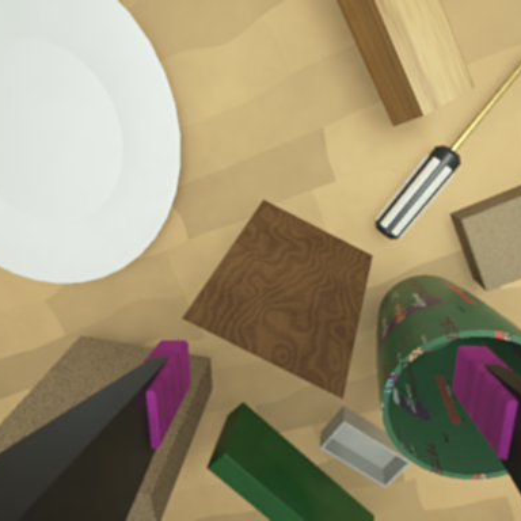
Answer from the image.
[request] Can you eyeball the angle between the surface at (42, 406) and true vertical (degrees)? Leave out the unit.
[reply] 14
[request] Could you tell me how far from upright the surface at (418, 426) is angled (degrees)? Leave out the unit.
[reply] 4
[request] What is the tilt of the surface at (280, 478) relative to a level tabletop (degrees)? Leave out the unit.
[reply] 90
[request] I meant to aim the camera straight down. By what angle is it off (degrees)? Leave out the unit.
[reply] 21
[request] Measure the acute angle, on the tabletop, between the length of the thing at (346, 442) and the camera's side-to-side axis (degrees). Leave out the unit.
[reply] 30
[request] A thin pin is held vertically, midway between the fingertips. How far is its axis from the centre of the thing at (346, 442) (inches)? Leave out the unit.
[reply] 7
